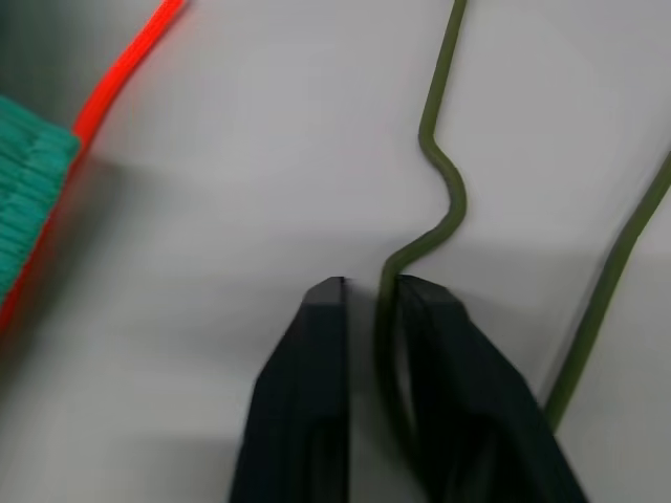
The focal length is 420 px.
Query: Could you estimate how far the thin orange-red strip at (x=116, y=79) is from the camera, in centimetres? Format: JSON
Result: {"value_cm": 10.9}
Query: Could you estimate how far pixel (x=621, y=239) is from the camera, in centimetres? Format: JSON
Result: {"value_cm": 9.7}
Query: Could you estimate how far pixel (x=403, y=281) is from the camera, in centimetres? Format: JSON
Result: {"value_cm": 9.1}
